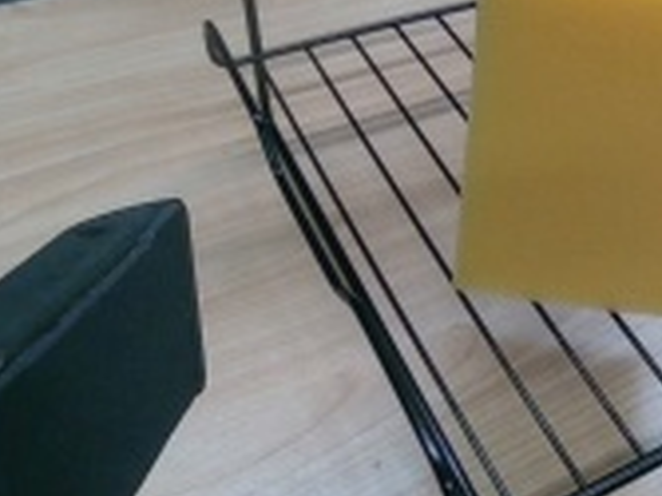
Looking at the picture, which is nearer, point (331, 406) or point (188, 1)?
point (331, 406)

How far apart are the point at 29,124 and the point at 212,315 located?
118 mm

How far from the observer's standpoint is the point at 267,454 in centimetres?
25.2

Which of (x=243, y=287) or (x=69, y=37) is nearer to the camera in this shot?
(x=243, y=287)

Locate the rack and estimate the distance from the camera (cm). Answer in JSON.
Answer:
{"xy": [584, 386], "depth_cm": 25.8}

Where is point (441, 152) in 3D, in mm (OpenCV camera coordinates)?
(43, -36, 326)

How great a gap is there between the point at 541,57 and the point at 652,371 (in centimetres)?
13.0

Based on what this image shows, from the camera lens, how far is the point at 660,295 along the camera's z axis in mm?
222

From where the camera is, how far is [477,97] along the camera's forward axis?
0.609ft

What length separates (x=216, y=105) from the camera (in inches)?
13.68

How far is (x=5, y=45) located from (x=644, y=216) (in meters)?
0.281

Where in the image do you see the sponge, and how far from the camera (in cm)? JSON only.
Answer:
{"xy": [632, 89], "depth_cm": 17.4}

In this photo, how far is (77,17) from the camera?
38.7 cm

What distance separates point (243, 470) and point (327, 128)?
139 millimetres

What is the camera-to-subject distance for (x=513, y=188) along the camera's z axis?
20.3 cm

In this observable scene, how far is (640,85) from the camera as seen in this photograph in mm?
172

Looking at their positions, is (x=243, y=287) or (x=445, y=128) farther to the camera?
(x=445, y=128)

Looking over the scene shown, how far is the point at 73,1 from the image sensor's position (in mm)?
395

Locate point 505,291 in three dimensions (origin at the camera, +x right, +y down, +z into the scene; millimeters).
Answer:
(48, 12, 234)
